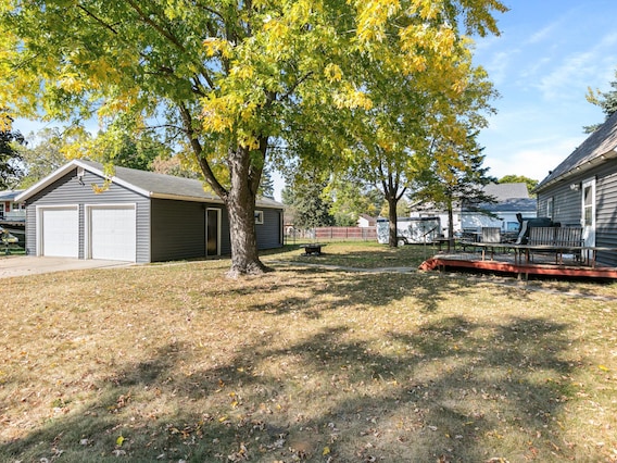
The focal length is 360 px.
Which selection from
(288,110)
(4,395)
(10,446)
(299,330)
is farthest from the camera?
(288,110)

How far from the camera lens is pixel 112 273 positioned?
11.4 metres

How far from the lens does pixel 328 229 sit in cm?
3978

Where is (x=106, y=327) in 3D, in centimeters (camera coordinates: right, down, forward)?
(-316, 151, 583)

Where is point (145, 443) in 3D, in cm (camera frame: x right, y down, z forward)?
(-135, 175, 304)

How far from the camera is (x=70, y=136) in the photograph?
31.5ft

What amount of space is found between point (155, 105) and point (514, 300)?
30.5ft

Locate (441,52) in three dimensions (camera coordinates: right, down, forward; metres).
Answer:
(2.13, -2.85, 5.68)

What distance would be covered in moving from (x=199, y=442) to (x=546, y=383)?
3.52 metres

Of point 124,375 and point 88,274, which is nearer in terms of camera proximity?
point 124,375

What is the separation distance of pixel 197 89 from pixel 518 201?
3428 cm

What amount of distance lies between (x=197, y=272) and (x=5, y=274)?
574 cm

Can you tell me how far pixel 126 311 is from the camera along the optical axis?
6679 millimetres

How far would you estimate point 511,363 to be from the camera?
425 cm

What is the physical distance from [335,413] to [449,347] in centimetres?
218

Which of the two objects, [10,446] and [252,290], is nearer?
[10,446]

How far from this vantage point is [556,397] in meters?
3.47

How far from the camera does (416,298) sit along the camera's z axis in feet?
24.2

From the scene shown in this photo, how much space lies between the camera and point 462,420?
10.5 feet

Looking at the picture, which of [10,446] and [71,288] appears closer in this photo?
[10,446]

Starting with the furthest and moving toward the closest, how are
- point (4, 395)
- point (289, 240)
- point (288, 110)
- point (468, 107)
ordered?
point (289, 240) → point (468, 107) → point (288, 110) → point (4, 395)

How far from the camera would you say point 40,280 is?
9.85 metres

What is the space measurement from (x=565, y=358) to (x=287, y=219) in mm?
48692
